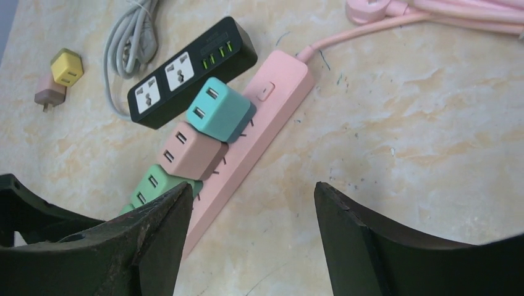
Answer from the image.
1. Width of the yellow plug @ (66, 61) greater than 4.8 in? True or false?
false
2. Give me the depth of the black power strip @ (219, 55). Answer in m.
about 0.266 m
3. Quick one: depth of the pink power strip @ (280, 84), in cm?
about 23.1 cm
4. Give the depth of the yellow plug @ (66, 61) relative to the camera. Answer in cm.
about 41.1 cm
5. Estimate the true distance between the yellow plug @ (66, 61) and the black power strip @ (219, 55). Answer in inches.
about 11.9 in
